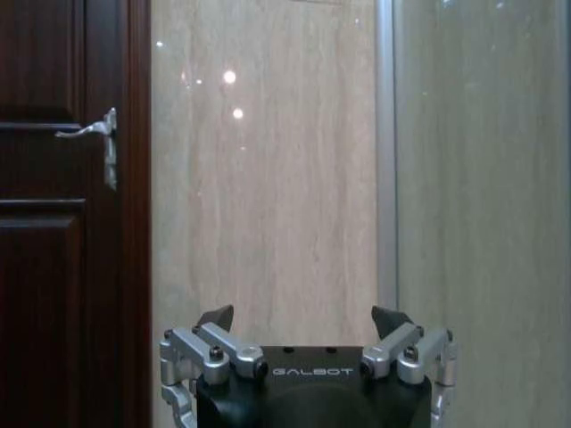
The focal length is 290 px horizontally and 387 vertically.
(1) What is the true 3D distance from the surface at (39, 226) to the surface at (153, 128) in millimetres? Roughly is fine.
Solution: 358 mm
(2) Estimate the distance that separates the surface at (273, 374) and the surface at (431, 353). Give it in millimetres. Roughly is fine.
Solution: 78 mm
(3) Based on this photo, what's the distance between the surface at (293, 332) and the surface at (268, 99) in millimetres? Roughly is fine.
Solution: 412 mm
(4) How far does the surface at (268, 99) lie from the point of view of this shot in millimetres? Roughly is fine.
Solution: 678 mm
